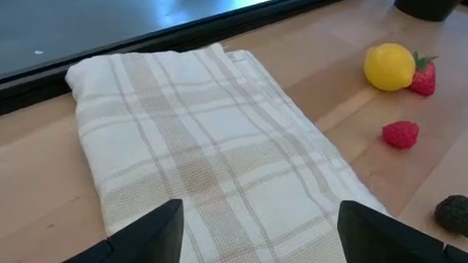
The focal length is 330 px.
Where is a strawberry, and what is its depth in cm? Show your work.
Pixel: (423, 86)
Edges: (420, 94), (426, 57)
Apparent size = √((426 - 420)² + (94 - 57)²) = 37 px
Actual size ≈ 3.7 cm
Depth = focal length · actual size / apparent size = 330 · 3.7 / 37 = 33.0 cm
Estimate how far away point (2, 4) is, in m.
2.076
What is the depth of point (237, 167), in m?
0.222
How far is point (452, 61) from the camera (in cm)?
41.8
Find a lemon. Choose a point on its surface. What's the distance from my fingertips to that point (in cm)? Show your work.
Where the fingertips would meet: at (254, 214), depth ≈ 11.0 cm
Lemon: at (389, 66), depth ≈ 32.5 cm
Ahead = object depth - fingertip depth = 32.5 - 11.0 = 21.5 cm
Right of the fingertips ≈ 15.2 cm
Down from the fingertips ≈ -10.7 cm
Straight-line distance = √(ahead² + right² + down²) = √(21.5² + 15.2² + (-10.7)²) = 28.4 cm
